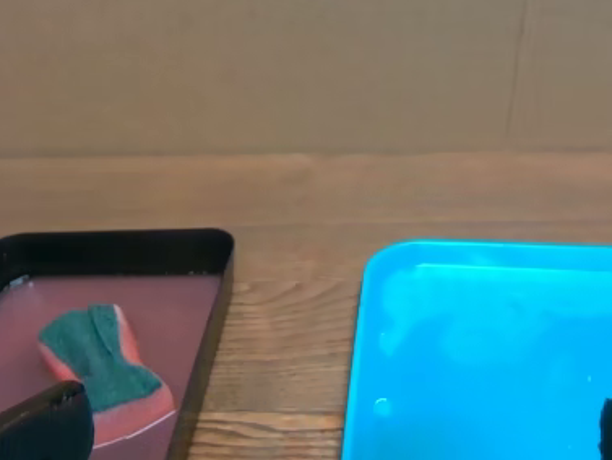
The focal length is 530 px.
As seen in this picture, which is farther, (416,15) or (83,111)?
(83,111)

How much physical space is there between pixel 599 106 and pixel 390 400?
17.54 inches

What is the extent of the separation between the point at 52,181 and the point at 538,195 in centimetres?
50.2

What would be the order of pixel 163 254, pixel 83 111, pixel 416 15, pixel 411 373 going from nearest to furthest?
pixel 411 373
pixel 163 254
pixel 416 15
pixel 83 111

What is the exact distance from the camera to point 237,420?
29.7cm

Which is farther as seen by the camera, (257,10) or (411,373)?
(257,10)

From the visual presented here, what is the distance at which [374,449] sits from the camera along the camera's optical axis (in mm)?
272

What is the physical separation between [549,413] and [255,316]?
7.73 inches

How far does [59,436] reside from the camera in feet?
0.291

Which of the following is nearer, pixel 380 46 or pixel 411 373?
pixel 411 373

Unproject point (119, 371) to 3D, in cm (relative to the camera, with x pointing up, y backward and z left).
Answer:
(-7.7, -29.8, 10.1)

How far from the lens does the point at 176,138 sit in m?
0.623

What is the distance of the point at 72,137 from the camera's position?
2.084ft

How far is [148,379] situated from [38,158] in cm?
45.4

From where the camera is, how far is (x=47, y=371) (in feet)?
1.101

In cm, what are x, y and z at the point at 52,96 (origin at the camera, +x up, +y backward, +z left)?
(15.0, -61.3, 28.3)

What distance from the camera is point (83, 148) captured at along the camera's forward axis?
64.1cm

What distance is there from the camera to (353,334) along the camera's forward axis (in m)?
0.349

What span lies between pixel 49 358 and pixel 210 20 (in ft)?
1.244

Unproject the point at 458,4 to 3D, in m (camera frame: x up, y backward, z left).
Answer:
(0.230, -0.523, -0.156)

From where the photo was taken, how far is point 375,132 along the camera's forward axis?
1.953 ft

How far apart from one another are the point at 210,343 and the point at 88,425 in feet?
0.760

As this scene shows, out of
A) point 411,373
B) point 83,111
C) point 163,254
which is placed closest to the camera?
point 411,373
